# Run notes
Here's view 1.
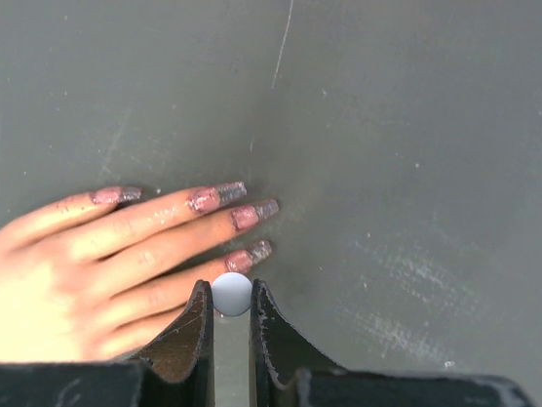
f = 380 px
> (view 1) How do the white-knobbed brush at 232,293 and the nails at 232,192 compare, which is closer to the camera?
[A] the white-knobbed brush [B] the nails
A
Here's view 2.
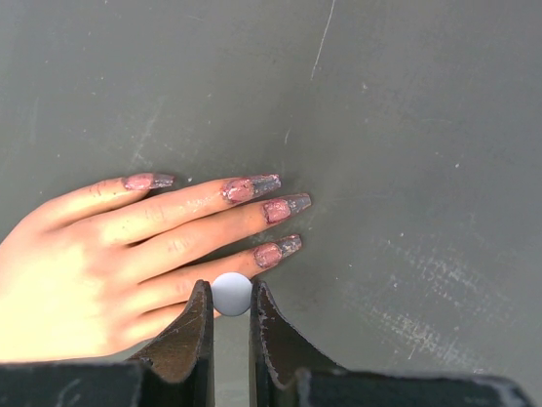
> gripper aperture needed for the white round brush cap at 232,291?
1.3 centimeters.
